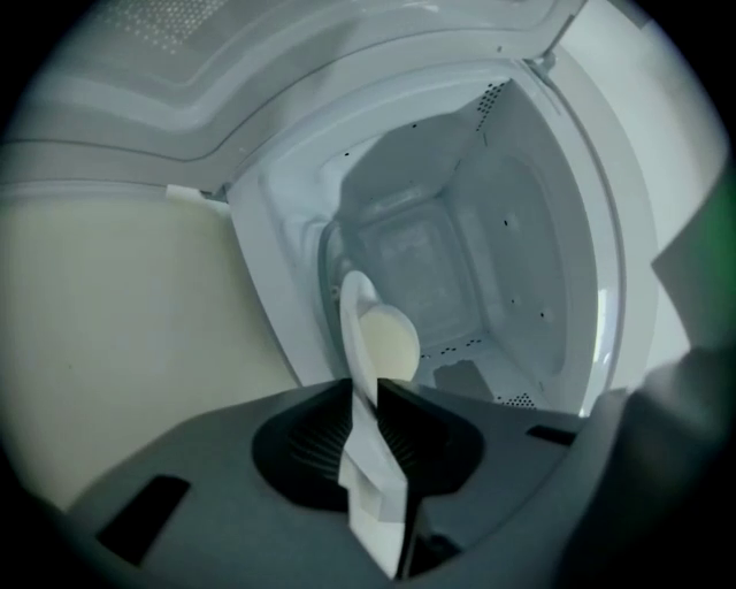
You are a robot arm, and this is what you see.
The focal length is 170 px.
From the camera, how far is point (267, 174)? The depth is 9.2 centimeters.
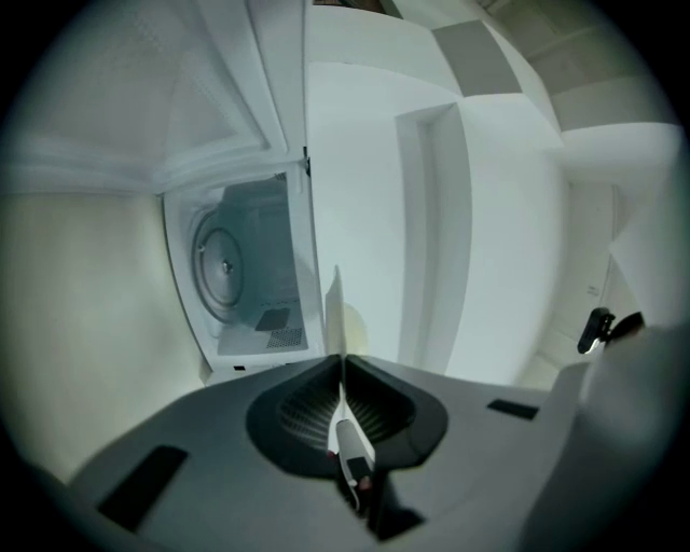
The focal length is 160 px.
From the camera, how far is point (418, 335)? The depth is 67.6 centimeters.
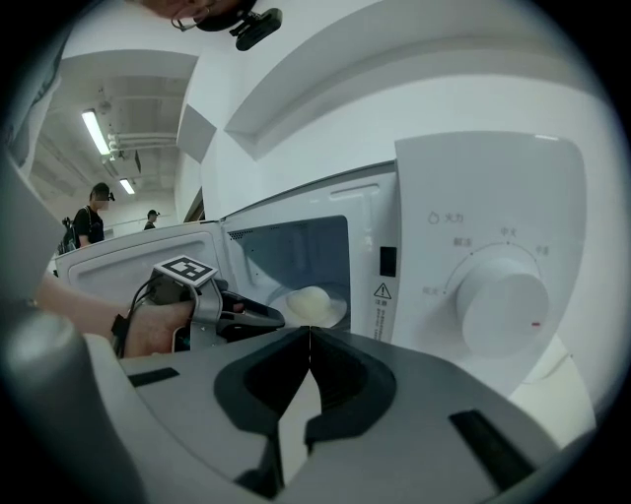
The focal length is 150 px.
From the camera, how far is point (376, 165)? The depth is 8.7 centimeters.
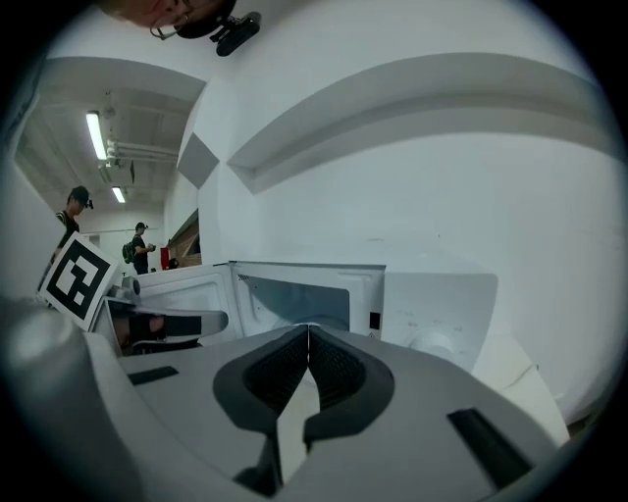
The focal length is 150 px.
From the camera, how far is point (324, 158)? The depth is 48.2 centimeters.
